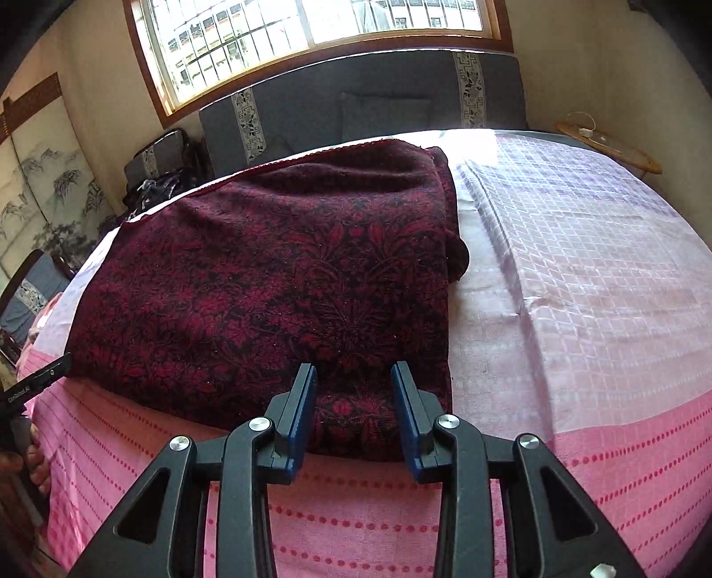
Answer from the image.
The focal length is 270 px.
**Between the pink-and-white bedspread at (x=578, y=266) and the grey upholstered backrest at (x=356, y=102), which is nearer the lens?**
The pink-and-white bedspread

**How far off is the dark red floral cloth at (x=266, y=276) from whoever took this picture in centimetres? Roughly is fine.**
15 centimetres

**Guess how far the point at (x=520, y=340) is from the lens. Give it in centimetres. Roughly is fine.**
13 centimetres

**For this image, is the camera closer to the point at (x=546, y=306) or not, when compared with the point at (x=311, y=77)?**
Yes

